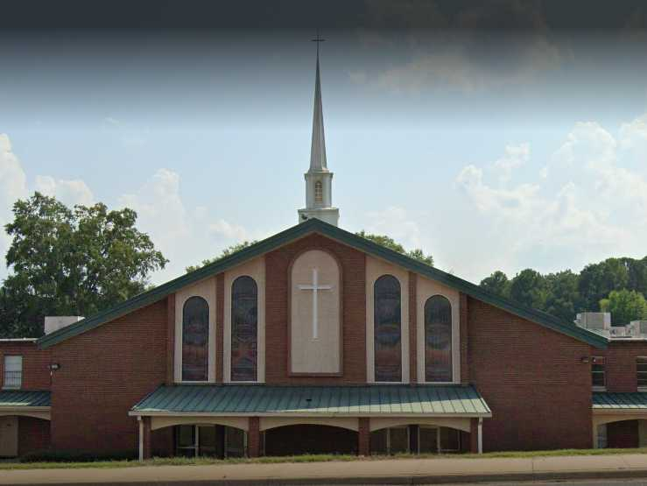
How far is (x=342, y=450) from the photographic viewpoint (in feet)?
103

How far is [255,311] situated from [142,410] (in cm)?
501

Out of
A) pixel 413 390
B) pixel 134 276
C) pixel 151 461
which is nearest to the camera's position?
pixel 151 461

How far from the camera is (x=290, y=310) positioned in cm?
3180

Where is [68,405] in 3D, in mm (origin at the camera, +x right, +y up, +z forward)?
(-8624, -5512, 32312)

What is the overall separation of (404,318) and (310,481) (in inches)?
403

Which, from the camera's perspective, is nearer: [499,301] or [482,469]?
[482,469]

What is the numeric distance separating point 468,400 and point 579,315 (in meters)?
14.4

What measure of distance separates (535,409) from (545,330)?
257cm

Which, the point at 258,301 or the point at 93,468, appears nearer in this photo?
the point at 93,468

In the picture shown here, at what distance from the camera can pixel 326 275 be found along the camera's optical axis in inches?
1256

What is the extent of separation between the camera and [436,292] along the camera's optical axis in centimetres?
3150

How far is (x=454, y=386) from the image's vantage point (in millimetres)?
31141

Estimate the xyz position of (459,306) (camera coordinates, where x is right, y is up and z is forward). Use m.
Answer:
(4.46, -2.10, 31.34)

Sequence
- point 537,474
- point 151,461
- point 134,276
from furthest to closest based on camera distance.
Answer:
point 134,276 → point 151,461 → point 537,474

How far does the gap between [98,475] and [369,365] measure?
415 inches

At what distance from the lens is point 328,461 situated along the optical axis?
24656 millimetres

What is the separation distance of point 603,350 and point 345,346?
999 cm

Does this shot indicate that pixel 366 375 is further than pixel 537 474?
Yes

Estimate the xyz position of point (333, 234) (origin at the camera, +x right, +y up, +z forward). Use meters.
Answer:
(0.32, 0.29, 31.78)

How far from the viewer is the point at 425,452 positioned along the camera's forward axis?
1223 inches

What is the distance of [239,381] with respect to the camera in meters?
31.8

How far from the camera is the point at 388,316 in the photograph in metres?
31.6
